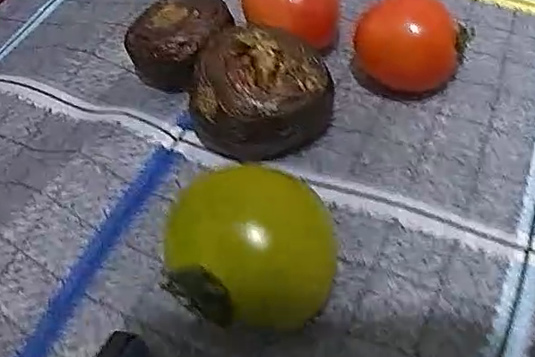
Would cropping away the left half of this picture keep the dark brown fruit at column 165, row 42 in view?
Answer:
no
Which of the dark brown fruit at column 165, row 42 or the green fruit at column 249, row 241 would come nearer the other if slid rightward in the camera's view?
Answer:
the dark brown fruit
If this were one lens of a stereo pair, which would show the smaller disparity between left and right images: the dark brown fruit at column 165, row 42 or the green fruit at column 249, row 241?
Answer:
the dark brown fruit
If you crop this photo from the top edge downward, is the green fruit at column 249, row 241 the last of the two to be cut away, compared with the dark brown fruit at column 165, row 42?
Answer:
yes
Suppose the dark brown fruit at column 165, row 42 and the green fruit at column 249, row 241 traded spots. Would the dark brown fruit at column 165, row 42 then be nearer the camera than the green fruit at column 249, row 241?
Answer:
yes
